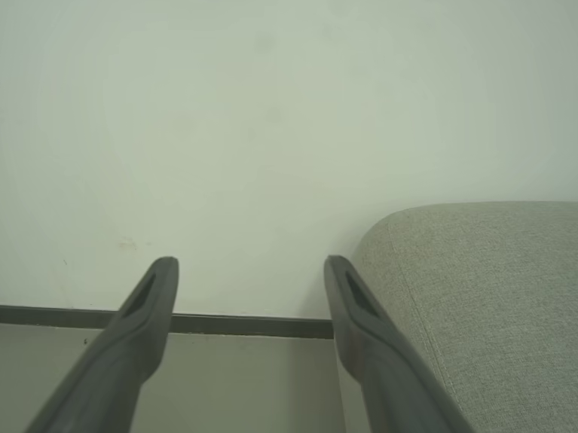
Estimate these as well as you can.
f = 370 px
Q: What's the additional depth of the spot at (37, 155) compared with the spot at (530, 379) in metres? Digits only.
A: 0.287
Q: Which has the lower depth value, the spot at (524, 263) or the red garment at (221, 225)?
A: No red garment in this image.
Q: Which is nearer in depth, the spot at (197, 21) or the seat at (573, 320)?
A: seat at (573, 320)
